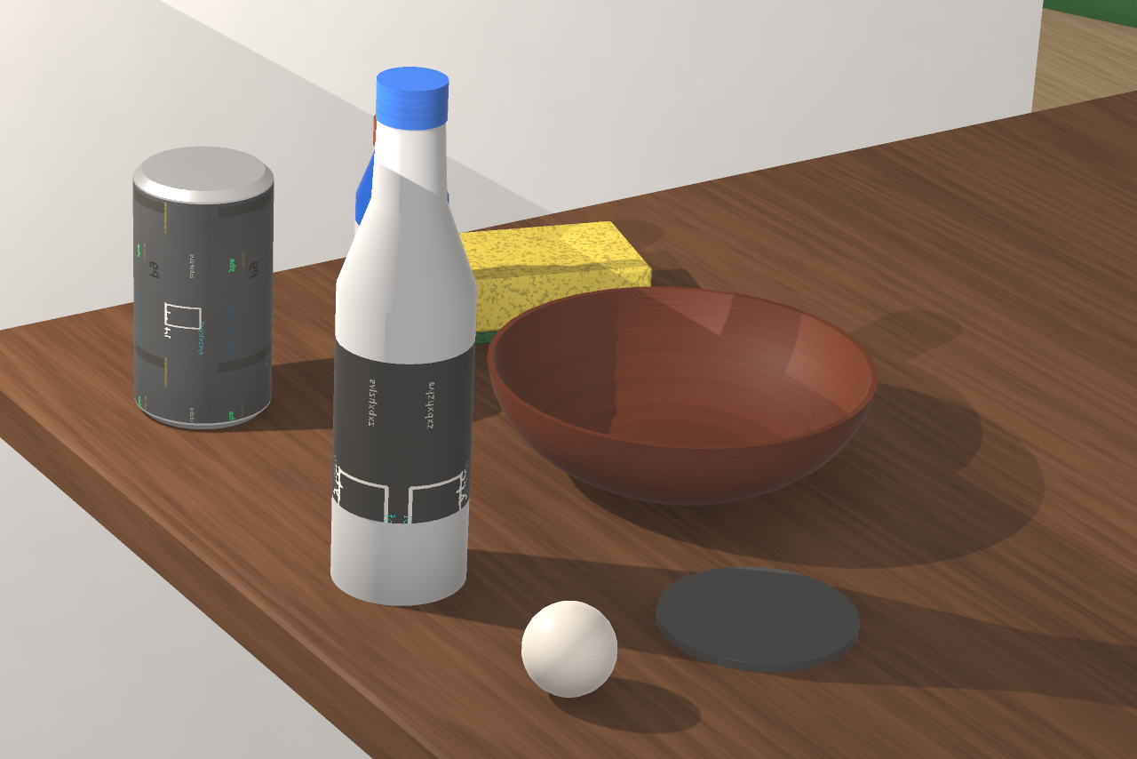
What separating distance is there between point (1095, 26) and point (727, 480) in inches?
137.02

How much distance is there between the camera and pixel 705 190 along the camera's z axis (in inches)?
77.60

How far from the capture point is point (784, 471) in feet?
5.139

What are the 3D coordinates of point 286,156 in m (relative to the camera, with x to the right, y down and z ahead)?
(-0.176, -0.139, 2.167)

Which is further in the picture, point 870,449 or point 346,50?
point 346,50

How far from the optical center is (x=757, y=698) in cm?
144.8

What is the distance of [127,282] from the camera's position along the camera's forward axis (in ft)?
7.001

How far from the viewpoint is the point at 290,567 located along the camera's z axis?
1.534 meters

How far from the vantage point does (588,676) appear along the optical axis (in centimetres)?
142.2

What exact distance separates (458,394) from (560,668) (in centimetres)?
13.3

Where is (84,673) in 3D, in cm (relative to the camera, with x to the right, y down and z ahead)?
(-31.0, 18.8, 222.7)

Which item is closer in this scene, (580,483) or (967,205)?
(580,483)

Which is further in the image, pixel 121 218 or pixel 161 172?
pixel 121 218

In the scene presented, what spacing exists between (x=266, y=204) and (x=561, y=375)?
0.168 m

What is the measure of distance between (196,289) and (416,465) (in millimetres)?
197

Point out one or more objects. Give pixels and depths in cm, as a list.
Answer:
- bowl (680,391): 169.5 cm
- ball (569,649): 141.8 cm

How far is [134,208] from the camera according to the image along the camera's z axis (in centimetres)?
163.0

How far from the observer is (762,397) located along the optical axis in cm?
168.5
